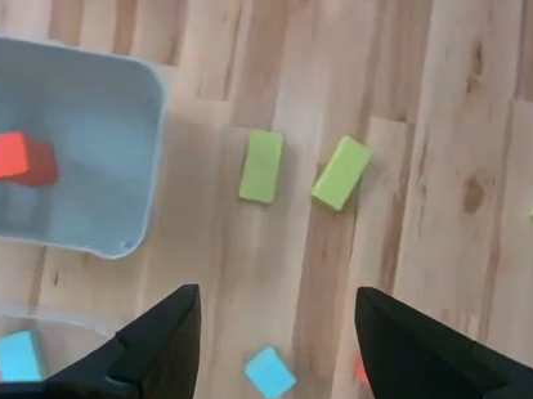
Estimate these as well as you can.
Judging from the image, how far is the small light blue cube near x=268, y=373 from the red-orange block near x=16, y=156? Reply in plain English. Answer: Looks like 25.0 cm.
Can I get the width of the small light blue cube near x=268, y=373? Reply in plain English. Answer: Approximately 3.0 cm.
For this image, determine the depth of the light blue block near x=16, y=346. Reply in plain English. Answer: It's roughly 33.0 cm from the lens.
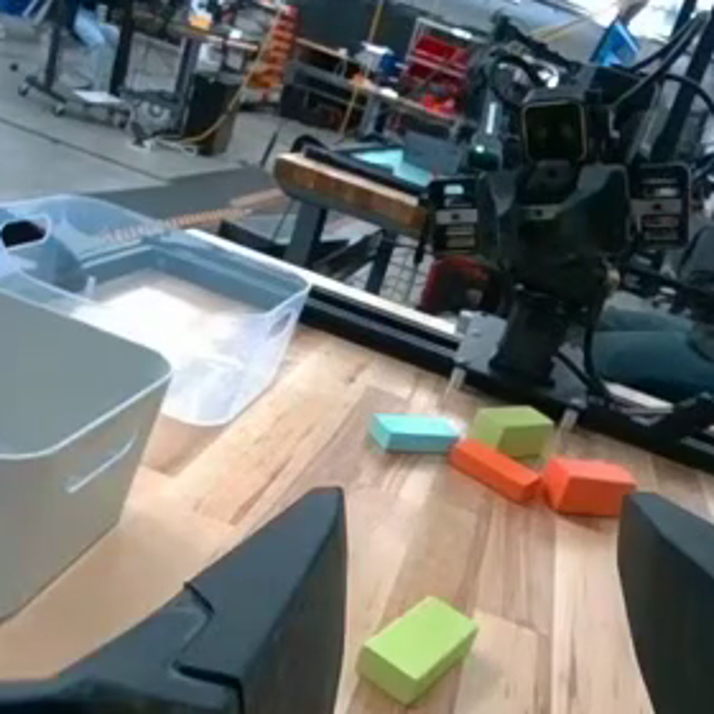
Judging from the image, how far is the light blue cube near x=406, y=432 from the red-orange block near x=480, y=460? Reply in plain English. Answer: Looks like 5.5 cm.
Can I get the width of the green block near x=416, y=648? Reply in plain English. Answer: Approximately 3.0 cm.
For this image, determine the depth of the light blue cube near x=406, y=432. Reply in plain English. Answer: It's roughly 57.3 cm from the lens.
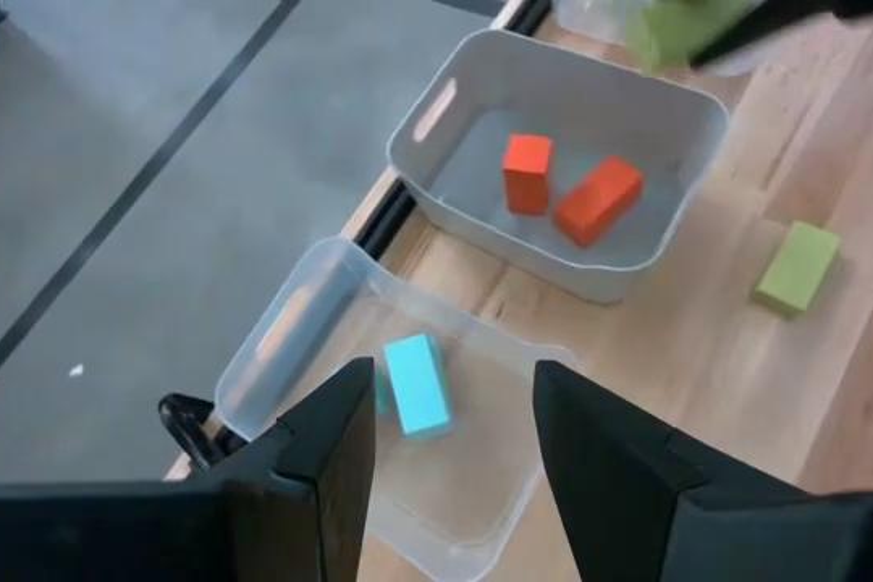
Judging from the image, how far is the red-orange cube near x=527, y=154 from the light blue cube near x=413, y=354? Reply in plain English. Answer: Looks like 15.7 cm.
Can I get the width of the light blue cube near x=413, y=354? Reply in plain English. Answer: Approximately 3.3 cm.
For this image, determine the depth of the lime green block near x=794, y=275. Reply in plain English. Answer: It's roughly 33.7 cm from the lens.
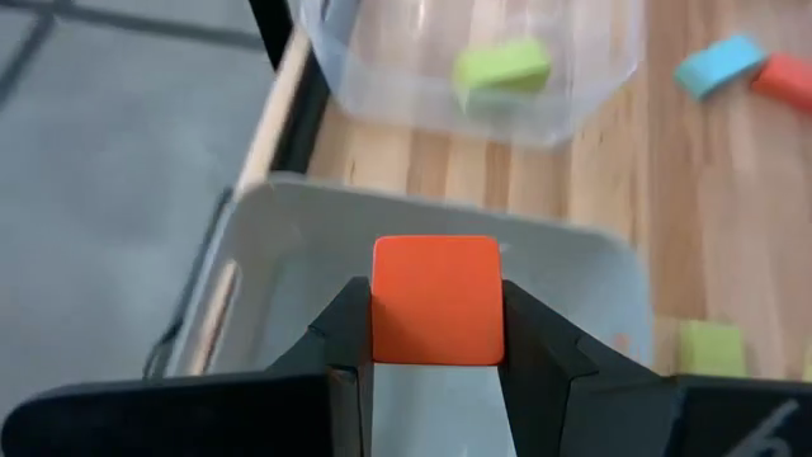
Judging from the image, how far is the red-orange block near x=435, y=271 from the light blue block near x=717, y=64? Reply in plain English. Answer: Looks like 34.3 cm.
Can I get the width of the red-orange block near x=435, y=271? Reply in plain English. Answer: Approximately 2.9 cm.
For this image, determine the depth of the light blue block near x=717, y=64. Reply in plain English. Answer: It's roughly 31.0 cm from the lens.
